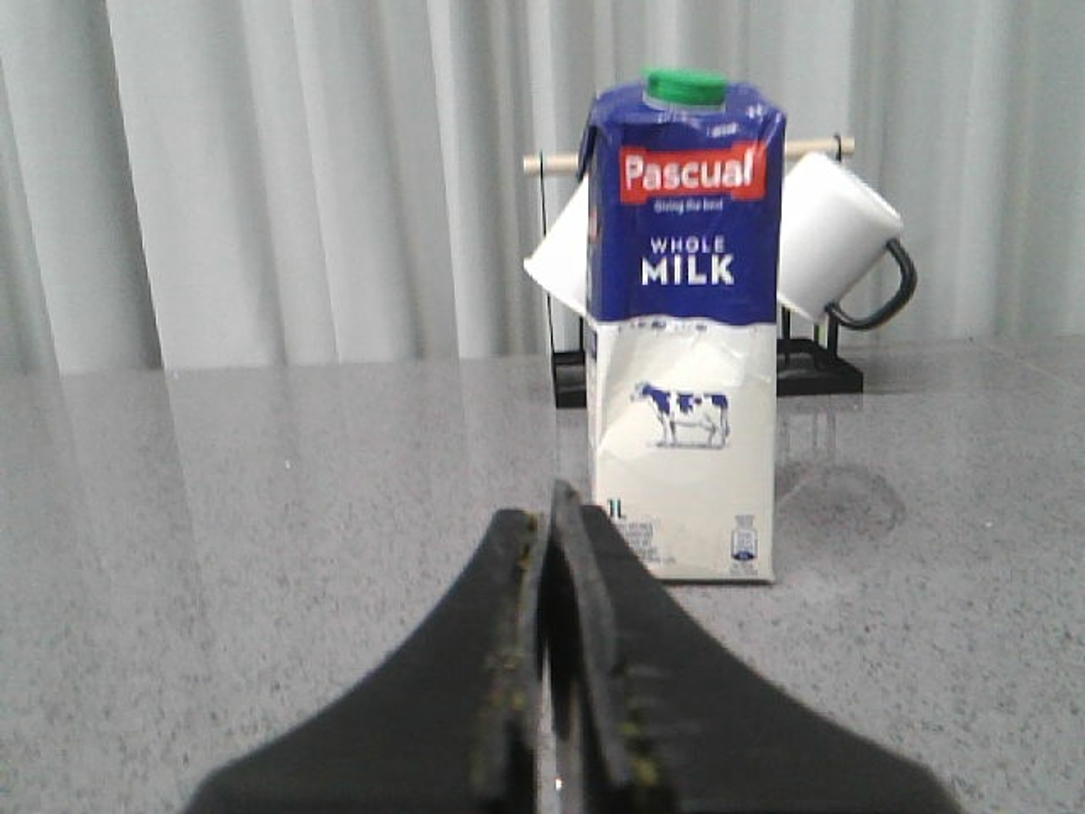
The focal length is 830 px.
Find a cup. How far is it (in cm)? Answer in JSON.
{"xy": [838, 224], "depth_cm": 54.4}
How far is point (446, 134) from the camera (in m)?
0.736
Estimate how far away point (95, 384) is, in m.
0.771
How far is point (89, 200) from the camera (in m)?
0.775
